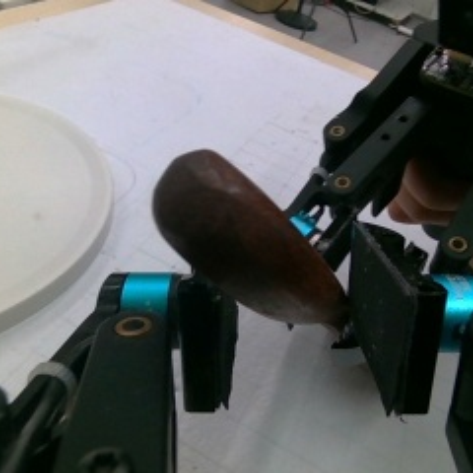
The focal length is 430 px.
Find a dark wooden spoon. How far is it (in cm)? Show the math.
Location: (223, 223)
Edges: (217, 284), (284, 218)
Apparent span = √((284 − 217)² + (284 − 218)²) = 94 px
Physical span ≈ 1.6 cm
Depth = focal length × physical span ÷ apparent span = 430 × 1.6 ÷ 94 = 7.3 cm
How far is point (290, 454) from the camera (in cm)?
18.4
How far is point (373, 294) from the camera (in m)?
0.09
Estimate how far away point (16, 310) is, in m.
0.19
